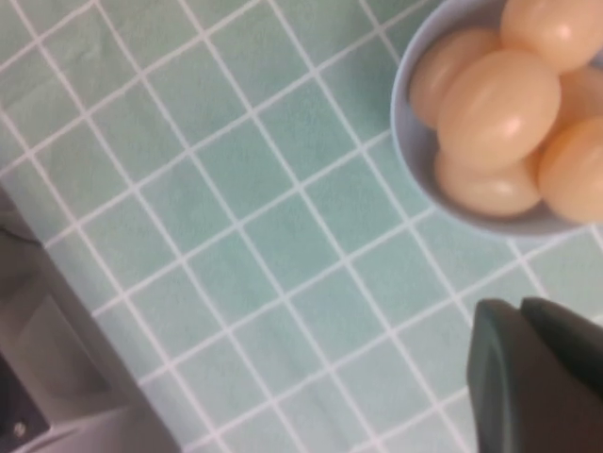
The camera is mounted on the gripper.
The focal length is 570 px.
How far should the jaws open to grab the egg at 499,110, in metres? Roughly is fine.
0.04
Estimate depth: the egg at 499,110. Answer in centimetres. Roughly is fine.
22
